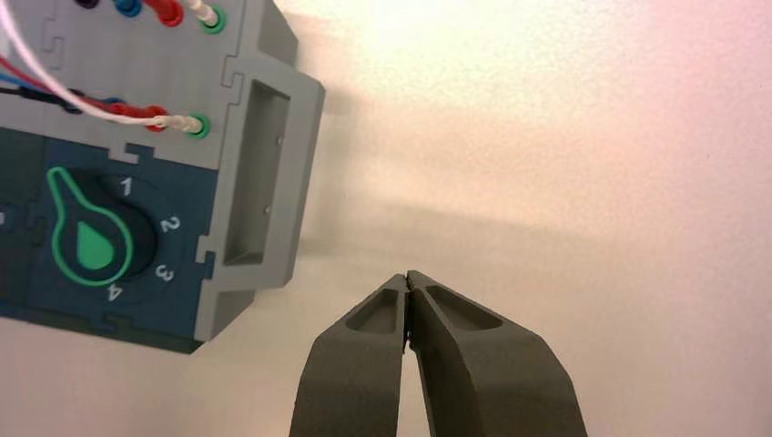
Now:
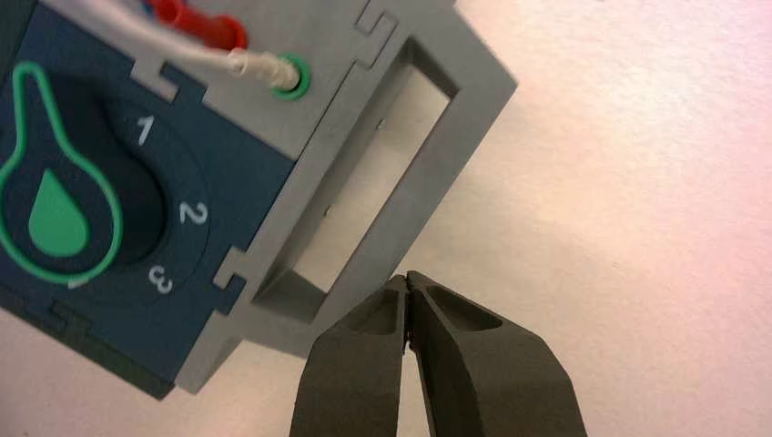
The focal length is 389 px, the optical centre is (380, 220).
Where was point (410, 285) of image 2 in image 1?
on the gripper
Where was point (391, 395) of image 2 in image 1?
on the gripper
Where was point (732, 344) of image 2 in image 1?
[420, 189]
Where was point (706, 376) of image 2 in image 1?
[415, 219]
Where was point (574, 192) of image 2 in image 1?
hidden
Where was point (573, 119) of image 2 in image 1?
hidden
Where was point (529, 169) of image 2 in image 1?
hidden
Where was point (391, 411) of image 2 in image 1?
on the gripper
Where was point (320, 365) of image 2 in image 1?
on the gripper
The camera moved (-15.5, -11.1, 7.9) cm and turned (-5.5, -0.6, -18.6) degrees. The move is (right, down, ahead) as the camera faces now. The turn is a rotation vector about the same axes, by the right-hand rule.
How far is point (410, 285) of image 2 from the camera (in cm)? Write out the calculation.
Same point in image 1: it moves with the camera, so can't triangulate
Depth ≈ 12.5 cm
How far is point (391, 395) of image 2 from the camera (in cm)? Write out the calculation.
Same point in image 1: it moves with the camera, so can't triangulate
Depth ≈ 7.0 cm
